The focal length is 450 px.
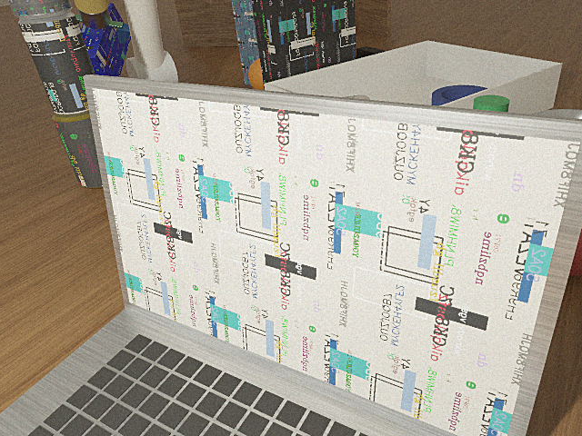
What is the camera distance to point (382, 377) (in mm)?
297

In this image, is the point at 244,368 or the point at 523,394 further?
the point at 244,368

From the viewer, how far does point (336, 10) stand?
82.0cm

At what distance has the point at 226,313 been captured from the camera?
0.358m

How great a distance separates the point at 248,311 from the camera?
343mm

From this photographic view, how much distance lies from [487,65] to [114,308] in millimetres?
772

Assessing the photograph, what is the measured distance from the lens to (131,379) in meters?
0.360

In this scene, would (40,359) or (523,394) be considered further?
(40,359)

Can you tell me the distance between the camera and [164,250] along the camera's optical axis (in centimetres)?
37.1

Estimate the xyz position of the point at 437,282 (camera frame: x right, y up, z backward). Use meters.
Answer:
(0.083, -0.037, -0.252)

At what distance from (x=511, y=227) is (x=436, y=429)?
0.149m

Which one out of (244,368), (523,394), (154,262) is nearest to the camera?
(523,394)

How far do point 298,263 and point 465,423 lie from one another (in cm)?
14.3

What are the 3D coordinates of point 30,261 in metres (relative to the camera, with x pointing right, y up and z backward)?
(-0.300, -0.050, -0.537)

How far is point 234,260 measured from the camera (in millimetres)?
333

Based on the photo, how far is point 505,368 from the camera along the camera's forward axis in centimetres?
24.8

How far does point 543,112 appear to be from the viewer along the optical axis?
2.131 ft

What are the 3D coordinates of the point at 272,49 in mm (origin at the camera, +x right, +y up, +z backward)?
(-32, 292, -785)

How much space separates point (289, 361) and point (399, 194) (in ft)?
0.535

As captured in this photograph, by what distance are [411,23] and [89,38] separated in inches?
39.49

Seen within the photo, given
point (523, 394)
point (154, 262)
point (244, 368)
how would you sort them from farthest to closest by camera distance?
point (154, 262), point (244, 368), point (523, 394)

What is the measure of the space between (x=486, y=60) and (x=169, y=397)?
0.806 metres
